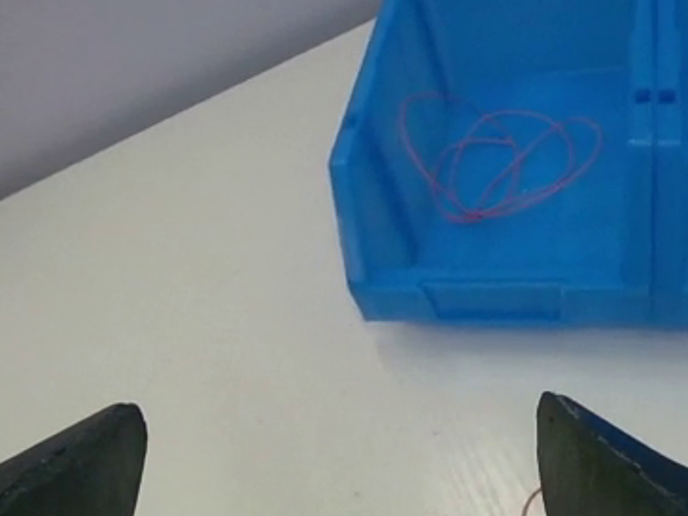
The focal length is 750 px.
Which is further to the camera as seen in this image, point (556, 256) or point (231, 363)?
point (231, 363)

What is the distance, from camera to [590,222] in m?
0.439

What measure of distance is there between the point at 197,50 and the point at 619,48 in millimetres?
341

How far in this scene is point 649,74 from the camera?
1.137 feet

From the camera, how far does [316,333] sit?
0.454 meters

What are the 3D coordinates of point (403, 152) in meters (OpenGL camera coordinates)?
(0.035, 0.061, -0.444)

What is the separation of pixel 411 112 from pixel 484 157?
0.070 m

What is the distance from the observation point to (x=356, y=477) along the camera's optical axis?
38.5cm

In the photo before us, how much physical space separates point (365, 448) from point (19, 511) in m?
0.312

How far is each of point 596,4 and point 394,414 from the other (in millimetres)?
289

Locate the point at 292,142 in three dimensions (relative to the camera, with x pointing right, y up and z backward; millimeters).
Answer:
(-39, 87, -579)

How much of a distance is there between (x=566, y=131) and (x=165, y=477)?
0.330 m

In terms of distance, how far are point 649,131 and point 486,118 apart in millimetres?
203

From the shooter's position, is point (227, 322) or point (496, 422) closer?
point (496, 422)

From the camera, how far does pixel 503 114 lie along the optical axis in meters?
0.520

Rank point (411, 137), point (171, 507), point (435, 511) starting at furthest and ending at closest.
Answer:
point (411, 137), point (171, 507), point (435, 511)

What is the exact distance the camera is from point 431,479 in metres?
0.371

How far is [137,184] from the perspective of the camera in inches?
23.92

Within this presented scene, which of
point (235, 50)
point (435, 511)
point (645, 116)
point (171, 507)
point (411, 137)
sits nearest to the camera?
point (645, 116)

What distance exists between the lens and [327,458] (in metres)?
0.396

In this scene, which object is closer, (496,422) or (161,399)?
(496,422)

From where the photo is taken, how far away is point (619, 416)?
361mm

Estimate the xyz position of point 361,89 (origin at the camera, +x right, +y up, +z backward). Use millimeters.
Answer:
(10, 88, -403)
